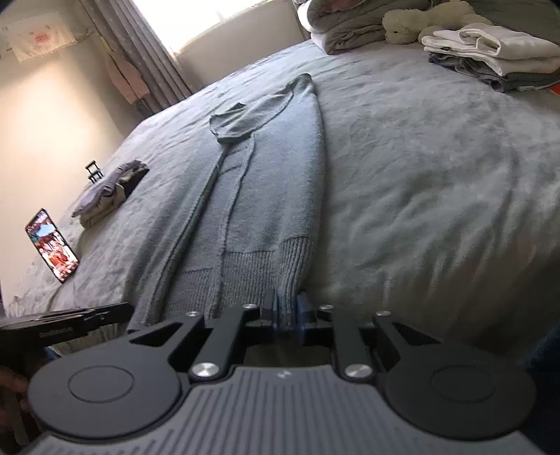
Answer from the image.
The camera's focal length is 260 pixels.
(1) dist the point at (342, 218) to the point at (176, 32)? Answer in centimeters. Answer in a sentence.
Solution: Measured in 3D, the distance from the point at (342, 218) to the point at (176, 32) is 306.5 centimeters.
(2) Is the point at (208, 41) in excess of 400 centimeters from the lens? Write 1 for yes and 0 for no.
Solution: 0
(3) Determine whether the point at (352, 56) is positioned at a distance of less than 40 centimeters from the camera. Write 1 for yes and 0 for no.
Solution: 0
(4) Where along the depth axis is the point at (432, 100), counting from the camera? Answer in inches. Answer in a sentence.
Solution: The z-distance from the camera to the point at (432, 100) is 10.5 inches.
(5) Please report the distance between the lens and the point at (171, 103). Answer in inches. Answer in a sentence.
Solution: The camera sees the point at (171, 103) at a depth of 96.4 inches.
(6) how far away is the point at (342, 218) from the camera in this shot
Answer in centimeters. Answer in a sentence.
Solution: In this image, the depth of the point at (342, 218) is roughly 20.0 centimeters.
